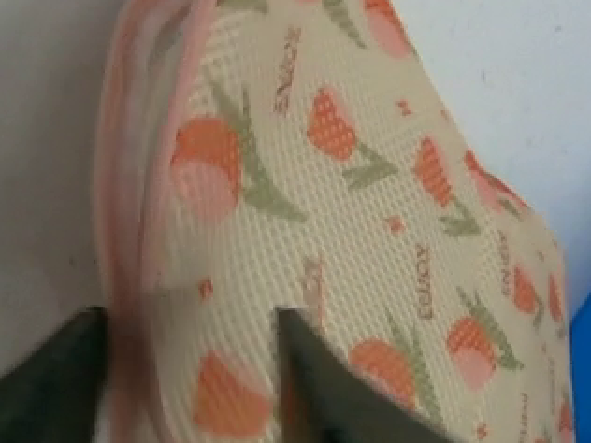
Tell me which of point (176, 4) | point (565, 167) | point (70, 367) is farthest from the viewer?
point (565, 167)

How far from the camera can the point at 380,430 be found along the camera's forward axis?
3.34 inches

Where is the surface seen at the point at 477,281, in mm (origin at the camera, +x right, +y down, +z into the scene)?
(62, 20, 256)

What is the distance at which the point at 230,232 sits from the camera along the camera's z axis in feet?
0.555

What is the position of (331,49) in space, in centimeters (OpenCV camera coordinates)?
(1.0, -4.9, 20.8)

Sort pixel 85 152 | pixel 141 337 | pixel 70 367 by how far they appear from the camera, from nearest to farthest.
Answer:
pixel 70 367, pixel 141 337, pixel 85 152

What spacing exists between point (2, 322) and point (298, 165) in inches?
3.77

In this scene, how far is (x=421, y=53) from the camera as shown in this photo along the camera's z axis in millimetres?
314

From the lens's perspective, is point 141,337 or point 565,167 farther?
point 565,167

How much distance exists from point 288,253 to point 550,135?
28.0 cm

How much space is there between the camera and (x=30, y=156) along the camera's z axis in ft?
0.648

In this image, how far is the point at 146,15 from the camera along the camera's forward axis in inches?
7.30

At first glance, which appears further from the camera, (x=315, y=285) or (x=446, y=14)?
(x=446, y=14)

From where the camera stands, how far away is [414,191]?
0.233 m

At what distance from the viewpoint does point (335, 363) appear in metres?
0.107

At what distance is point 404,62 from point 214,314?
0.118 meters

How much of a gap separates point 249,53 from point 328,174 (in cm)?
4.2

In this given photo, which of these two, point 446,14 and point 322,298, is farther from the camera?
point 446,14

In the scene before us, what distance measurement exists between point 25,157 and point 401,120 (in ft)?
0.375

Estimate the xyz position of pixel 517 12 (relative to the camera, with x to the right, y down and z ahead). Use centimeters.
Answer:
(10.8, -10.3, 36.1)

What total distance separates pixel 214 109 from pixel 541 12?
266 millimetres

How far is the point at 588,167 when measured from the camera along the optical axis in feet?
1.516

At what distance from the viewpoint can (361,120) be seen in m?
0.216
